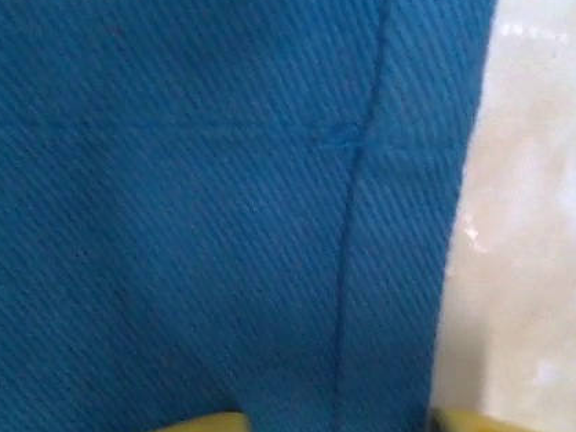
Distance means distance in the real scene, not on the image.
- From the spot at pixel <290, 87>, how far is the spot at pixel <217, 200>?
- 0.019 metres or so.
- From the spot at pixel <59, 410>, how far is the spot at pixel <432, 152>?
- 0.070 metres or so.
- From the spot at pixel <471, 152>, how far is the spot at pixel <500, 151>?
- 0.005 metres or so.
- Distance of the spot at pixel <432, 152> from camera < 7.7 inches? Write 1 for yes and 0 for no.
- 1
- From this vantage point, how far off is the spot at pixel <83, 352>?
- 0.085 metres from the camera.
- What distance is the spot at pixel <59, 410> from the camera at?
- It's roughly 0.087 metres from the lens.
